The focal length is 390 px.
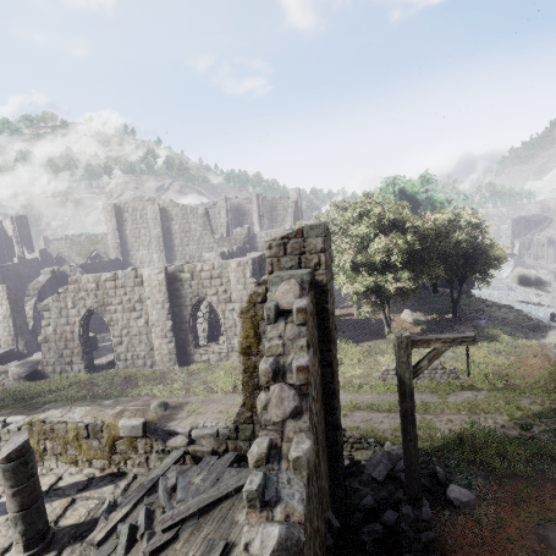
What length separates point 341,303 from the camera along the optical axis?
41.2m

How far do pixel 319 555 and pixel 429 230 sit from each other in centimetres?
1681

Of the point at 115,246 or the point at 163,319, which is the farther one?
the point at 115,246

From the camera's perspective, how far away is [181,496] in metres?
7.90

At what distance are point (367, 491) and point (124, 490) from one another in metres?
5.92

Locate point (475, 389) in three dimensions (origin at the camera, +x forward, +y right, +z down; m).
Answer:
(15.17, 7.91, 4.41)

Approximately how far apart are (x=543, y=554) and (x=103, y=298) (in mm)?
22444

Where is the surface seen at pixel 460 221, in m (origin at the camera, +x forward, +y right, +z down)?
(28.02, 13.59, -4.17)

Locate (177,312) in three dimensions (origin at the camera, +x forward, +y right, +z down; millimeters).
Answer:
(22812, -5609, 1928)

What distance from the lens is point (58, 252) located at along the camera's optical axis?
44.8m

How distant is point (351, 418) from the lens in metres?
14.2

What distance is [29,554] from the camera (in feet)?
25.9

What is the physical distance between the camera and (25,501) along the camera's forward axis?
782cm

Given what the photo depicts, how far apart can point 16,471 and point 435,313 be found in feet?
94.8

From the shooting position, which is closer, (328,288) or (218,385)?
(328,288)

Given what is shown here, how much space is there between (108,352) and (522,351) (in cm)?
2625

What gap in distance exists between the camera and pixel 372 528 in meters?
8.75

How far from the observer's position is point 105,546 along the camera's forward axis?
7.52 m

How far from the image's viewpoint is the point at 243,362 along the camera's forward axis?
9.26m

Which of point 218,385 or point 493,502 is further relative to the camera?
point 218,385

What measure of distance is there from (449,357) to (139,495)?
15.8 metres

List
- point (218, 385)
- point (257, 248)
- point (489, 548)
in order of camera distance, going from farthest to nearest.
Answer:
point (257, 248)
point (218, 385)
point (489, 548)

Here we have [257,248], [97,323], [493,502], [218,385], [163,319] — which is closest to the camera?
[493,502]
